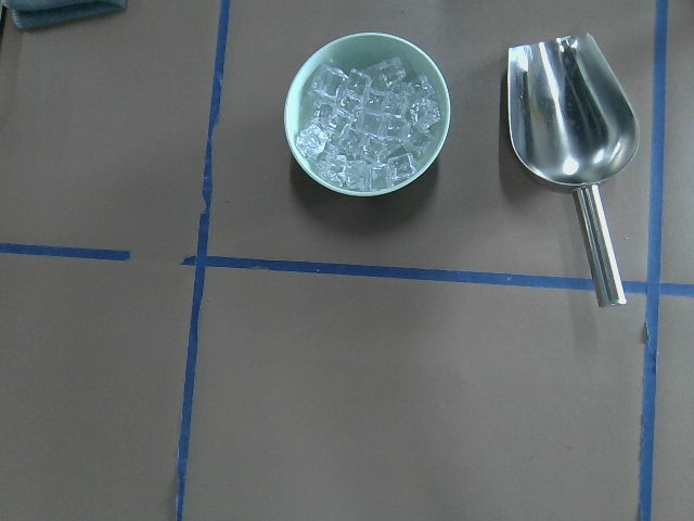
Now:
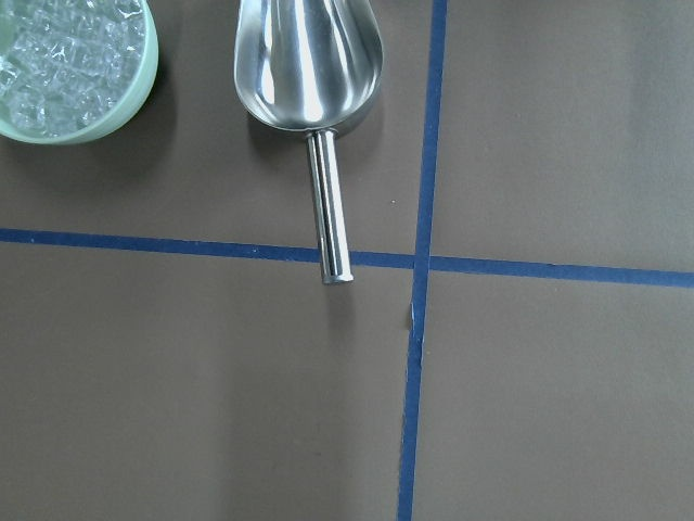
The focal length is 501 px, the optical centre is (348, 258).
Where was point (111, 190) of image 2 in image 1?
[384, 230]
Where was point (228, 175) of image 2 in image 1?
[484, 217]
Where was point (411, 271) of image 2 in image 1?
[644, 296]
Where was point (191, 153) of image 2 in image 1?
[452, 200]
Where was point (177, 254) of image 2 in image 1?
[442, 282]
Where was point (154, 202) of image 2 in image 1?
[421, 239]
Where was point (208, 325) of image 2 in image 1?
[470, 340]
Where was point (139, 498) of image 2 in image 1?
[413, 484]
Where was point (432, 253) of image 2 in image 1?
[661, 280]
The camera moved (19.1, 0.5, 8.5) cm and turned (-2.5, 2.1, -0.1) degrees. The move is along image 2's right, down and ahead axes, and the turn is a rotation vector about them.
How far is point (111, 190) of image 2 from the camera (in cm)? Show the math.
In image 1: (384, 230)
Lens distortion: small
Without the rotation = (384, 230) rotated by (2.5, -2.1, 0.1) degrees = (366, 208)
Shift in x = 366 - 111 = 255 px
Pixels from centre = 366 - 348 = 18 px
Depth = (focal length * move right - pixels from centre * move ahead) / shift = (501 * 19.1 - 18 * 8.5) / 255 = (9569.1 - 153) / 255 = 9416.1 / 255 = 36.9 cm
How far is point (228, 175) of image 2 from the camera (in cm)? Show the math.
In image 1: (484, 217)
Lens distortion: small
Without the rotation = (484, 217) rotated by (2.5, -2.1, 0.1) degrees = (465, 196)
Shift in x = 465 - 228 = 237 px
Pixels from centre = 465 - 348 = 117 px
Depth = (focal length * move right - pixels from centre * move ahead) / shift = (501 * 19.1 - 117 * 8.5) / 237 = (9569.1 - 994.5) / 237 = 8574.6 / 237 = 36.2 cm
